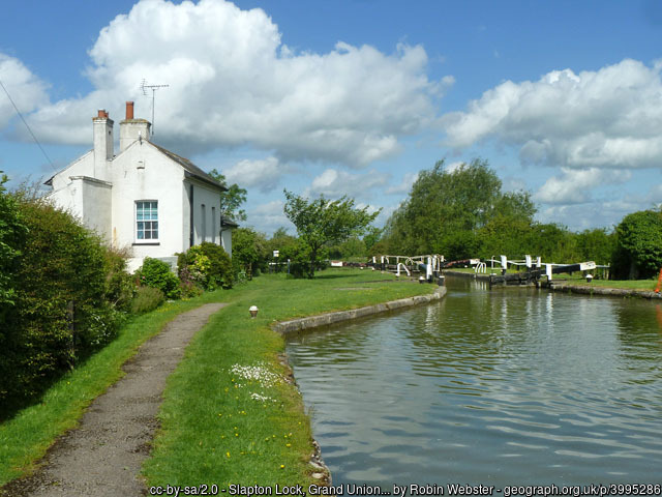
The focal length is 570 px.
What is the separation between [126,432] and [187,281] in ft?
59.7

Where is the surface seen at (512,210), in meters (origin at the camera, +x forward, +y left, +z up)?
(71.12, -22.77, 4.73)

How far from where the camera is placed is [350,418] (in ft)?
28.2

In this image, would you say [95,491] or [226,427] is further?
[226,427]

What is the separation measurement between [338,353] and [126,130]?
64.7 ft

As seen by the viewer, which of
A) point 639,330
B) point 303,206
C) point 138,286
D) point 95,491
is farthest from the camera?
point 303,206

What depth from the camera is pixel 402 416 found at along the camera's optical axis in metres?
8.66

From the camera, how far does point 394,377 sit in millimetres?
11203

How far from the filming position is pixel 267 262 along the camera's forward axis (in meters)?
49.9

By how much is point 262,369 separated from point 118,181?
19262 millimetres

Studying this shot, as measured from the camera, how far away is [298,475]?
19.1 ft

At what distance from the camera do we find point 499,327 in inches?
711

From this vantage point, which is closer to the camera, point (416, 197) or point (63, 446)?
point (63, 446)

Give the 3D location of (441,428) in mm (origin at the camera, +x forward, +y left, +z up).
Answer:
(8141, -1581, -2576)

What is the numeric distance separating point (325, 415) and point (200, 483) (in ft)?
11.3

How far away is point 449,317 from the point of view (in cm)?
2072

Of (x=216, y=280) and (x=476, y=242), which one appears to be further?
(x=476, y=242)

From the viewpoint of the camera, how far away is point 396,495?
607cm

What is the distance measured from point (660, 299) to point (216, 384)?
24.0 meters

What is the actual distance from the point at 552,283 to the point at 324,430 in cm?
2998

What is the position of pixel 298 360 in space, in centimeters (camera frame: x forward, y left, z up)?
(1285, 74, -254)

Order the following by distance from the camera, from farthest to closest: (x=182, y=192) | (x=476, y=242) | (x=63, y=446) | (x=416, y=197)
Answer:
(x=416, y=197)
(x=476, y=242)
(x=182, y=192)
(x=63, y=446)

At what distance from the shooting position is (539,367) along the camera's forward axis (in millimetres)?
12062
